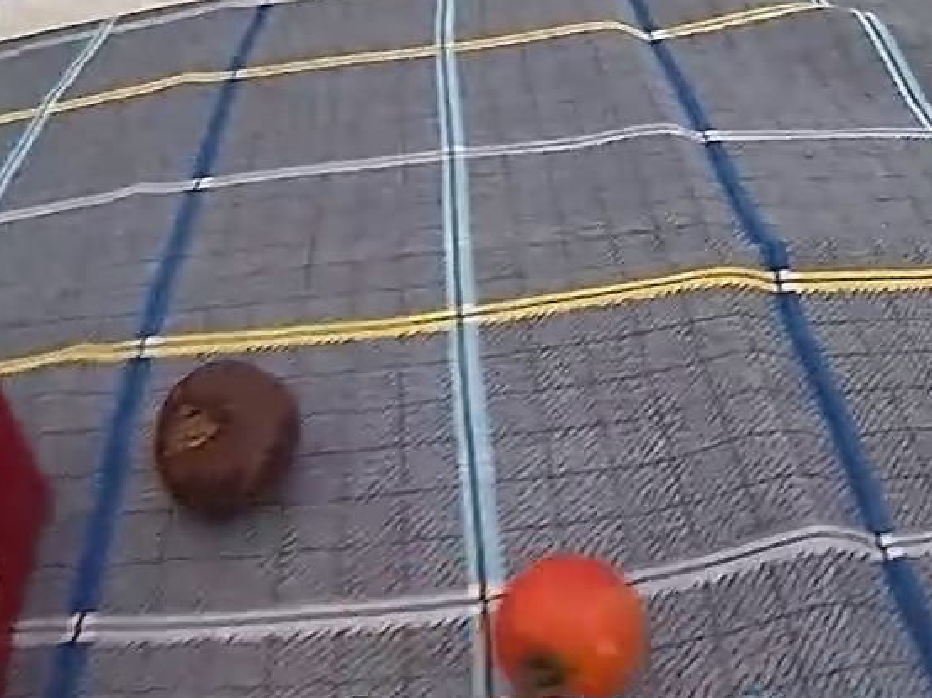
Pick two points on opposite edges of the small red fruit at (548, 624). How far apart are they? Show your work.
Physical size ≈ 3.1 cm
Opposite edges: (493, 622), (644, 629)
Size in the image = √((644 − 493)² + (629 − 622)²) = 151 px
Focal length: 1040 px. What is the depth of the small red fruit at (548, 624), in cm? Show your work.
Depth = focal length × physical size ÷ size in the image = 1040 × 3.1 ÷ 151 = 21.4 cm
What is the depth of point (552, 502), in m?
0.27
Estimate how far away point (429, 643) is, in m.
0.23
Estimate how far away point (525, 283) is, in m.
0.33
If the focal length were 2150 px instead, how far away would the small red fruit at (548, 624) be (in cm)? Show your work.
Depth = focal length × physical size ÷ size in the image = 2150 × 3.1 ÷ 151 = 44.1 cm
